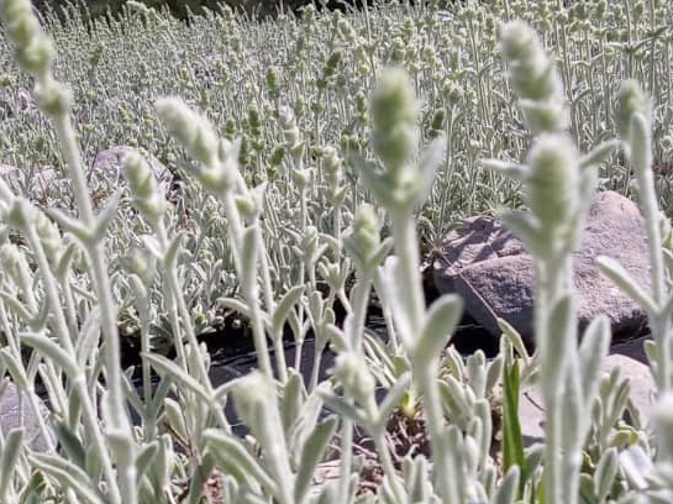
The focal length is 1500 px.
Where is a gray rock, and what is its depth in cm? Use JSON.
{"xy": [514, 271], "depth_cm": 159.4}
